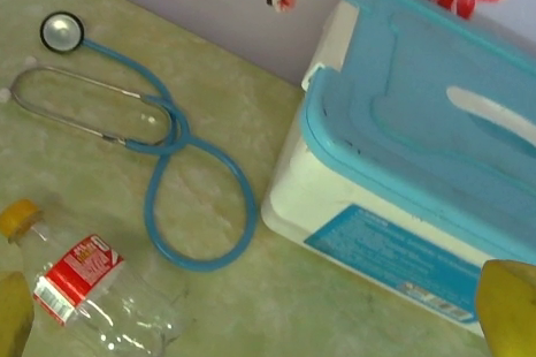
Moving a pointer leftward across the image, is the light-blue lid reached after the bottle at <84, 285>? No.
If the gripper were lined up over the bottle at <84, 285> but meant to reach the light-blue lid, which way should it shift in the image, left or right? Right.
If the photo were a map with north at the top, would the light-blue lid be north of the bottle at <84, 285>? Yes.
